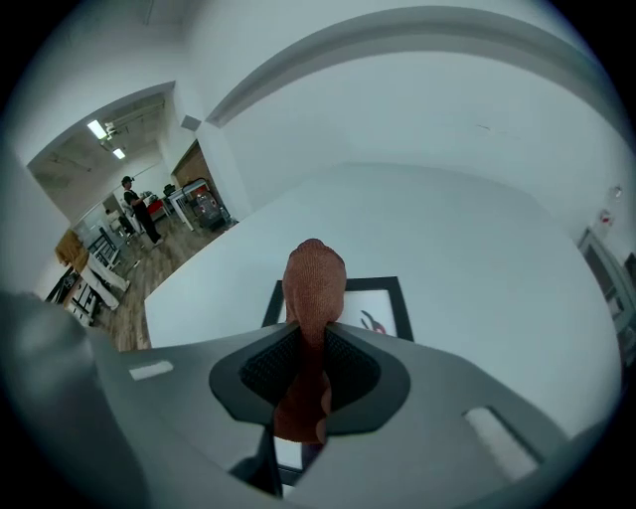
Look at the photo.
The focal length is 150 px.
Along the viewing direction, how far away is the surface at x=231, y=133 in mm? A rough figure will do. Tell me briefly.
From where the picture was taken, the surface at x=231, y=133 is about 1224 millimeters away.
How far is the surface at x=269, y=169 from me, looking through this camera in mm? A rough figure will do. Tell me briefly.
From where the picture was taken, the surface at x=269, y=169 is about 1271 millimeters away.
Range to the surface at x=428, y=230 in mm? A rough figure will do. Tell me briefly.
The z-distance from the camera to the surface at x=428, y=230 is 250 millimeters.
